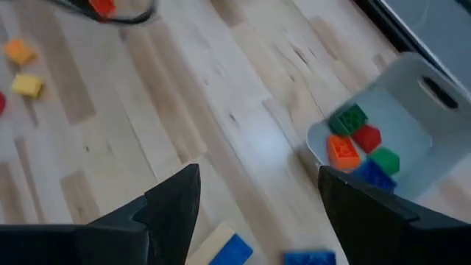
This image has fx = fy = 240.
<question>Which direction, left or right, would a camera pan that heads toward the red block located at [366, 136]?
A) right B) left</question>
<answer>A) right</answer>
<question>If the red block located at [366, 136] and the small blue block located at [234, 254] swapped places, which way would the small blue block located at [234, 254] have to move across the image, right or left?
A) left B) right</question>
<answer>B) right</answer>
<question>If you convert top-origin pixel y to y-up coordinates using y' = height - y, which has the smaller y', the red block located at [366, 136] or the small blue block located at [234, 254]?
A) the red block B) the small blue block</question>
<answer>B) the small blue block</answer>
